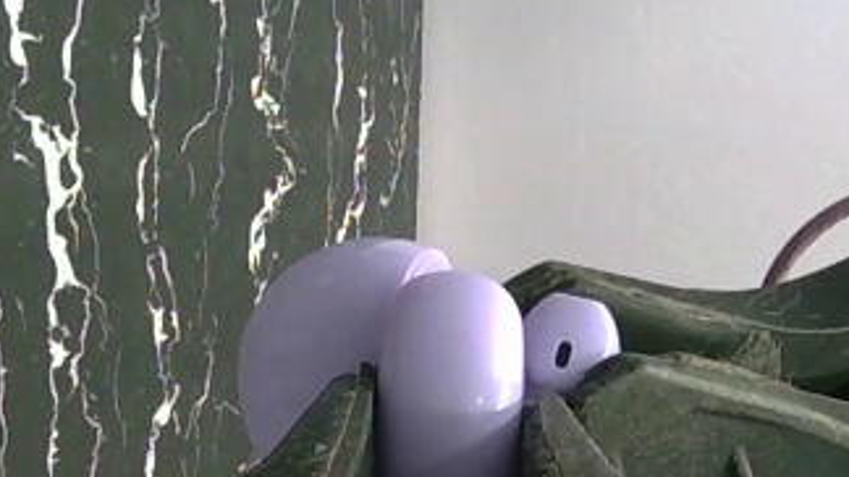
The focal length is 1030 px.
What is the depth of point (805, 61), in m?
0.692
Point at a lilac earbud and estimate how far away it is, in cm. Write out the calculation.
Position in the image: (569, 331)
Endpoints: (572, 297), (572, 389)
Span in the image = 389 - 297 = 92 px
True span ≈ 1.4 cm
Distance = focal length * true span / span in the image = 1030 * 1.4 / 92 = 15.7 cm
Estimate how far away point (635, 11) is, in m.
0.718
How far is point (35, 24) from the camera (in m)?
0.344
